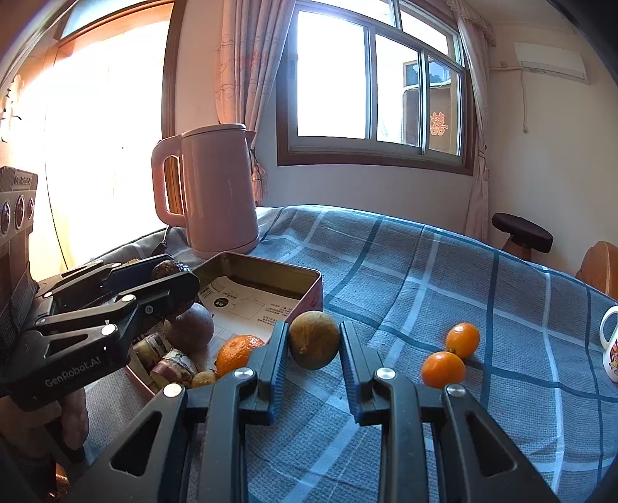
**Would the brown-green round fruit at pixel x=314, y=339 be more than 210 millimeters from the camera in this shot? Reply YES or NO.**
NO

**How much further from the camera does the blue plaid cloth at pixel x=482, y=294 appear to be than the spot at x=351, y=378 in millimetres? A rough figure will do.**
187

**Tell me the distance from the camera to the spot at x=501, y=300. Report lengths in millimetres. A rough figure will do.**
253

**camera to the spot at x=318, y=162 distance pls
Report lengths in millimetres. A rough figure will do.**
1168

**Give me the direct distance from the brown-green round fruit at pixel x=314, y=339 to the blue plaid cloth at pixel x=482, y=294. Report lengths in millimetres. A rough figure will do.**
288

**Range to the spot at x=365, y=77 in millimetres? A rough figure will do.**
1116

